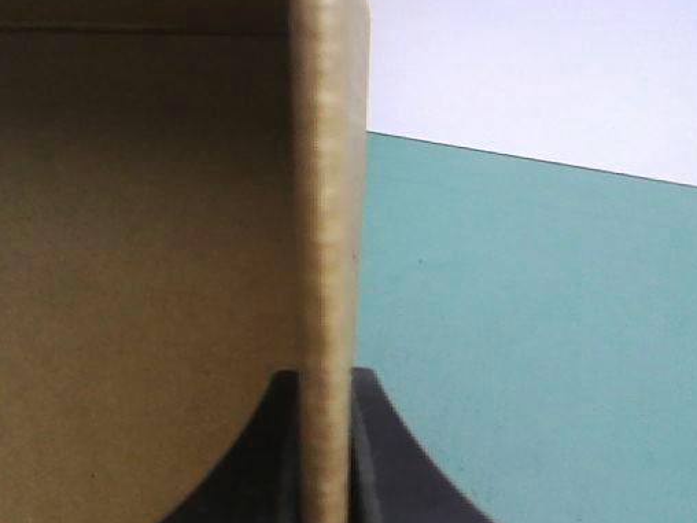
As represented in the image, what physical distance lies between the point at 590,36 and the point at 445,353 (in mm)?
334

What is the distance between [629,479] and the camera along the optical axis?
1.626ft

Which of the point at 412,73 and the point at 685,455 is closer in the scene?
the point at 685,455

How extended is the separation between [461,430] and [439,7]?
40.3 cm

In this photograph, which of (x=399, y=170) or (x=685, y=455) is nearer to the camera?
(x=685, y=455)

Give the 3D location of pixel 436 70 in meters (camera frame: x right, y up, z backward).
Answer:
(0.087, 0.188, -0.669)

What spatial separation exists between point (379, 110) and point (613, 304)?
0.286 m

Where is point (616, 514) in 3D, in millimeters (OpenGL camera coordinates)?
(183, -172, -483)

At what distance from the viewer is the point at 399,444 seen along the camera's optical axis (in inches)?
3.73

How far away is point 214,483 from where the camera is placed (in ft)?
0.269

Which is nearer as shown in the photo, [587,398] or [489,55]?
[587,398]

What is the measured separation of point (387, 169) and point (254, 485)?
58.2 centimetres

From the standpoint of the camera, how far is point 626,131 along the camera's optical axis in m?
0.646

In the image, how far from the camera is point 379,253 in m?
0.598

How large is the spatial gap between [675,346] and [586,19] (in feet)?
1.010

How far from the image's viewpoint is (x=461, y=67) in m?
0.665

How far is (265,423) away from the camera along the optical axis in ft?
0.321

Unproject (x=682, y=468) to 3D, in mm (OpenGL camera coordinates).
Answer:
(235, -146, -500)

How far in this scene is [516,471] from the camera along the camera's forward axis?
1.635ft

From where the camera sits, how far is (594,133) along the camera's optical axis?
25.67 inches

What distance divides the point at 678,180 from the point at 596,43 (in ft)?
0.486
